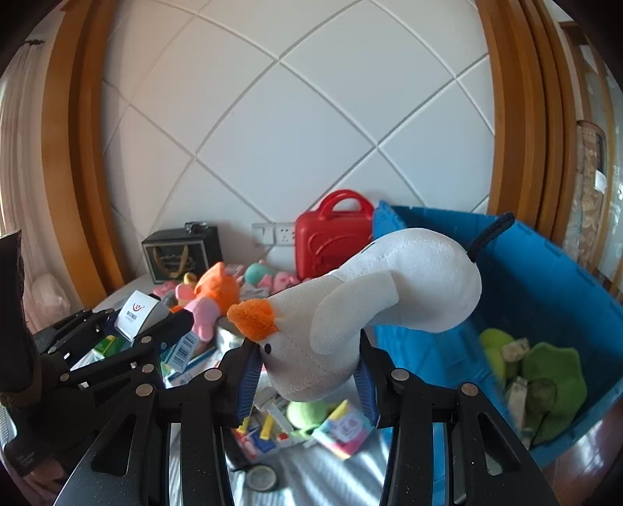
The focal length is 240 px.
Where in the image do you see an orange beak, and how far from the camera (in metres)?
[254,318], 0.091 metres

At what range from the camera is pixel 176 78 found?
544 millimetres

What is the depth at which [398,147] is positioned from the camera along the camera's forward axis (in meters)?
0.649

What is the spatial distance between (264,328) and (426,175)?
2.583 ft

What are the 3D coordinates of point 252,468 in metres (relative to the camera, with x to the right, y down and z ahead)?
(-0.087, 0.326, 0.277)

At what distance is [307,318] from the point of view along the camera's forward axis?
0.088 meters

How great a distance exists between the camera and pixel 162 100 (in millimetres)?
579

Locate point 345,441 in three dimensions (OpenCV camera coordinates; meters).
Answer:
(0.059, 0.271, 0.295)

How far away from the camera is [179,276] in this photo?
0.751 meters

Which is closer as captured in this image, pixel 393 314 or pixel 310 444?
pixel 393 314

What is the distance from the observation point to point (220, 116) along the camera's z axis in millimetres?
623

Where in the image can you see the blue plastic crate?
[545, 273]

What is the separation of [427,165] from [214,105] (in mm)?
719

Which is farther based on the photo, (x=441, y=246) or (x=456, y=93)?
(x=456, y=93)

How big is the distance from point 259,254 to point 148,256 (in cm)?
41.6

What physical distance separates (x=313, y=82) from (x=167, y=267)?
78.3cm

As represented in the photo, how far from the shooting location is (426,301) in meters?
0.094

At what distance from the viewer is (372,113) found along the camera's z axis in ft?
1.985

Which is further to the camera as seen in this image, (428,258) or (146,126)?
(146,126)
